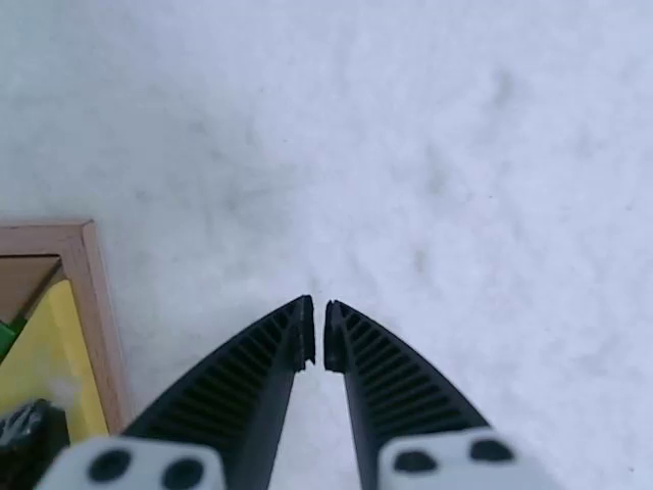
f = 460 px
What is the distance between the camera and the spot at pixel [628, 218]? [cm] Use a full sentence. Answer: Measured from the camera, the spot at pixel [628, 218] is 14.6 cm away.
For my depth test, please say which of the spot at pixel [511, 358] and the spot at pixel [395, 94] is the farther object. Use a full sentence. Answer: Depth comparison of the spot at pixel [511, 358] and the spot at pixel [395, 94]: the farther is the spot at pixel [511, 358].
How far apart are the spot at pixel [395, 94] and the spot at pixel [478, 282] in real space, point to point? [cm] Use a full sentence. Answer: Between the spot at pixel [395, 94] and the spot at pixel [478, 282], the distance is 6.8 cm.
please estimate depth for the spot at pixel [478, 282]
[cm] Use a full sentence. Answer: The spot at pixel [478, 282] lies at roughly 15.8 cm from the camera.
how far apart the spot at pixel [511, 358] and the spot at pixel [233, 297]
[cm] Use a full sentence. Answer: The direct distance between the spot at pixel [511, 358] and the spot at pixel [233, 297] works out to 10.3 cm.
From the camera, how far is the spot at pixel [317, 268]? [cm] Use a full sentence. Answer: Along the camera's viewing axis, the spot at pixel [317, 268] is 16.2 cm out.
